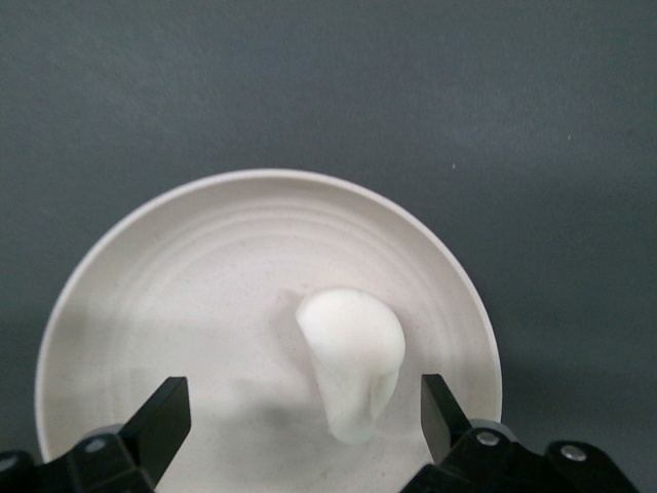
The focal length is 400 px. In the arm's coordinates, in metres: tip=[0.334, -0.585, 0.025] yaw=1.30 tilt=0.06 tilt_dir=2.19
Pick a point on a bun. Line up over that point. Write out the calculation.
Bun: pixel (350, 363)
Spot straight below the gripper: (308, 377)
Gap right in the picture ≈ 0.019 m
Gap up in the picture ≈ 0.010 m
Picture right, in the arm's axes = (cos(yaw), sin(yaw)) = (cos(1.30), sin(1.30)) = (0.267, 0.964)
Picture up, in the arm's axes = (-sin(yaw), cos(yaw)) = (-0.964, 0.267)
Move = gap right × picture right + gap up × picture up = 0.019 × (0.267, 0.964) + 0.010 × (-0.964, 0.267) = (-0.005, 0.021) m
New position = tip + move = (0.334, -0.585) + (-0.005, 0.021) = (0.329, -0.564) m
Distance to move = √((-0.005)² + 0.021²) = 0.022 m
Lined up already (within 0.02 m)? 0.022 ≥ 0.02, so no
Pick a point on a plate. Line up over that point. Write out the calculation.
Plate: pixel (185, 307)
Spot straight below the gripper: (308, 377)
Gap right in the picture ≈ -0.058 m
Gap up in the picture ≈ 0.036 m
Picture right, in the arm's axes = (cos(yaw), sin(yaw)) = (cos(1.30), sin(1.30)) = (0.267, 0.964)
Picture up, in the arm's axes = (-sin(yaw), cos(yaw)) = (-0.964, 0.267)
Move = gap right × picture right + gap up × picture up = -0.058 × (0.267, 0.964) + 0.036 × (-0.964, 0.267) = (-0.050, -0.046) m
New position = tip + move = (0.334, -0.585) + (-0.050, -0.046) = (0.284, -0.631) m
Distance to move = √((-0.050)² + (-0.046)²) = 0.068 m
Lined up already (within 0.02 m)? 0.068 ≥ 0.02, so no
